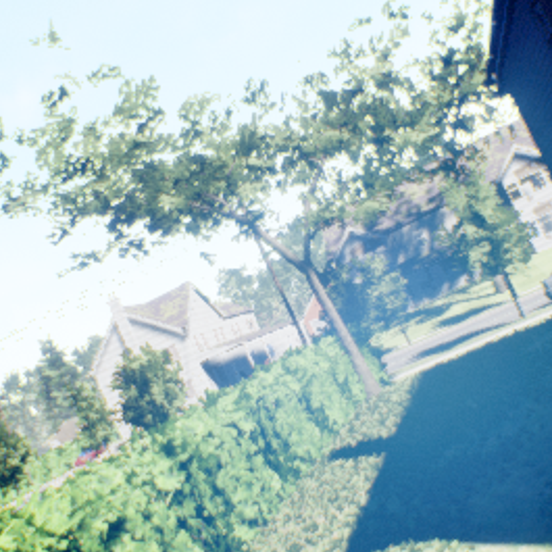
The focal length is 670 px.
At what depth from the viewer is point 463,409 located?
14134mm

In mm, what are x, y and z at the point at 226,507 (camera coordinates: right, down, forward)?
(-846, 3977, 11375)

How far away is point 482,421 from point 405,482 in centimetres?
247

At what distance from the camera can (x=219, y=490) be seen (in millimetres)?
11436

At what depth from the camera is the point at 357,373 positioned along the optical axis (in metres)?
23.0

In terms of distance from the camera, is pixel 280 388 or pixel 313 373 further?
pixel 313 373

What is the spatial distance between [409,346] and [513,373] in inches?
1026

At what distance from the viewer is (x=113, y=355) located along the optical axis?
63.0 m

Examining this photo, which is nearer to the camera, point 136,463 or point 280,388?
point 136,463

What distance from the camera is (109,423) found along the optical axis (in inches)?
1915

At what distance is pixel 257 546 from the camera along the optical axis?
1079 centimetres

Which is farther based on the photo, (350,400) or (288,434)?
(350,400)

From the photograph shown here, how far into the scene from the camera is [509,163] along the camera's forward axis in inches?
2161

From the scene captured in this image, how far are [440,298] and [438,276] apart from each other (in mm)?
4057

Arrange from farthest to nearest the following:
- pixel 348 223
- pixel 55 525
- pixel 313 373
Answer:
pixel 348 223 > pixel 313 373 > pixel 55 525

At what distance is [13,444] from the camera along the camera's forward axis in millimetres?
51609

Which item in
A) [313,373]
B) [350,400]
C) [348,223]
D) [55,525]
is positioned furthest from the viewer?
[348,223]

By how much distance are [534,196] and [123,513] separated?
2055 inches

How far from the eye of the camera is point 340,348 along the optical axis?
2331 centimetres

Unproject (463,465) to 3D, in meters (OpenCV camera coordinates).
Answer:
(2.84, 2.87, 9.97)

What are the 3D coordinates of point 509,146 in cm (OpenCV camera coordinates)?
(2044, -1123, 5825)

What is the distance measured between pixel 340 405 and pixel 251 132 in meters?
9.04

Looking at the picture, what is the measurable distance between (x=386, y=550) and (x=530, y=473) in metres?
2.11
